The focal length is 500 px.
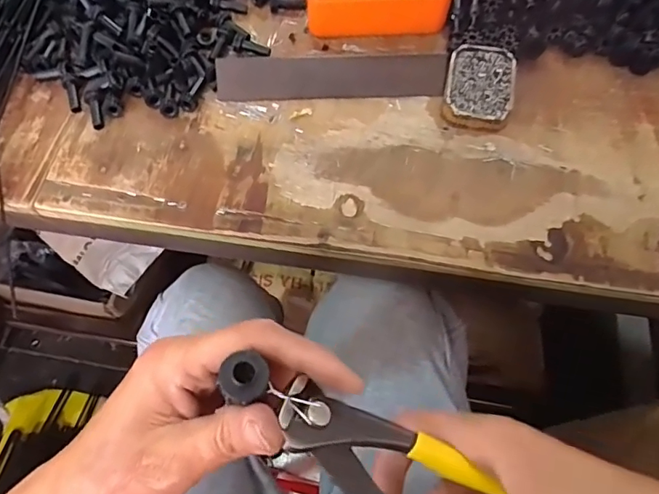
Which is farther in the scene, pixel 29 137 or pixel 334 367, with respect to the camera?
pixel 29 137

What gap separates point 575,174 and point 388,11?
9.42 inches

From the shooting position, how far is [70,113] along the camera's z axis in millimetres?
472

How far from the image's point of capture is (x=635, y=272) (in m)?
0.41

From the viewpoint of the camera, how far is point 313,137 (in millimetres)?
466

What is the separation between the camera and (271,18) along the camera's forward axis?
0.53 metres

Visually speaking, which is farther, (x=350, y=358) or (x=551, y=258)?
(x=350, y=358)

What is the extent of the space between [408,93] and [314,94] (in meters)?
0.09

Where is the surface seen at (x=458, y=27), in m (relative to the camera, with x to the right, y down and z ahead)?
(0.131, -0.223, 0.514)

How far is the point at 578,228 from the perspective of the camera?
0.42m

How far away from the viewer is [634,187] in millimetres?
438

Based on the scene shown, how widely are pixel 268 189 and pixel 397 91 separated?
0.16 meters

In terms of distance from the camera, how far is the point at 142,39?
48.1 centimetres

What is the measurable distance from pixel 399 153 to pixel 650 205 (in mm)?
214

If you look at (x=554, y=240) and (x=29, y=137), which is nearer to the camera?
(x=554, y=240)

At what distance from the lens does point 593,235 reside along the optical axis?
0.42 meters

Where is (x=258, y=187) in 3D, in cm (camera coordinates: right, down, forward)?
(-6.4, -5.3, 44.2)

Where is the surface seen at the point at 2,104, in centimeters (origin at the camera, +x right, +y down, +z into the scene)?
(-31.6, -13.7, 47.1)

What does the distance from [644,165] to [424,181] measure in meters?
0.19

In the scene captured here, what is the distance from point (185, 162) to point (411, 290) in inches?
9.46

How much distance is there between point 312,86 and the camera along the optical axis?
1.588ft

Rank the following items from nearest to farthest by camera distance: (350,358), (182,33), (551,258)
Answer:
1. (551,258)
2. (350,358)
3. (182,33)

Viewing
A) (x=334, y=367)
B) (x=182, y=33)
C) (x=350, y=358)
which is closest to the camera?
(x=334, y=367)
